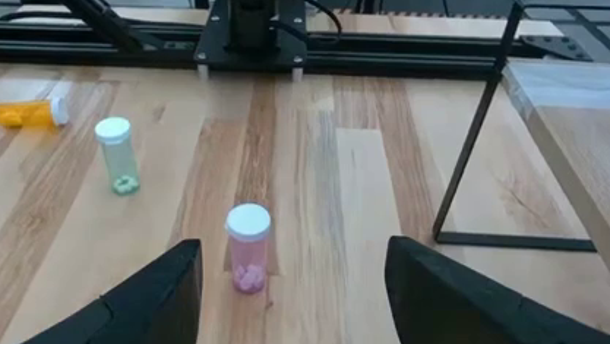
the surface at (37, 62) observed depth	0.535 m.
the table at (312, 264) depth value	0.341 m.
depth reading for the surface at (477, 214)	0.394 m.
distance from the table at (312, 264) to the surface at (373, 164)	0.130 m.
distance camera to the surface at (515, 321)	0.069 m.
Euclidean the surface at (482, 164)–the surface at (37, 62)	0.504 m.
